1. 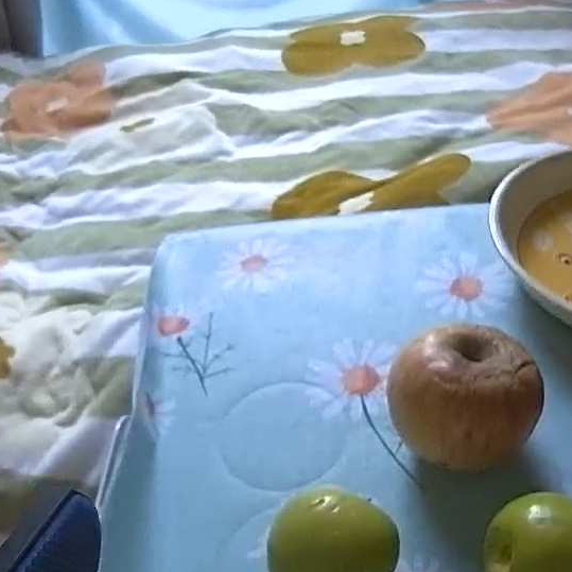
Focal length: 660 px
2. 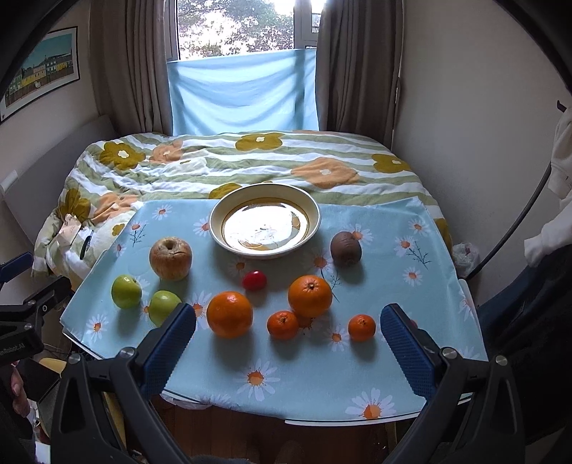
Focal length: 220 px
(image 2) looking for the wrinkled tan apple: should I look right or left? Left.
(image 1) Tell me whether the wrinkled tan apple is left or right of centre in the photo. Right.
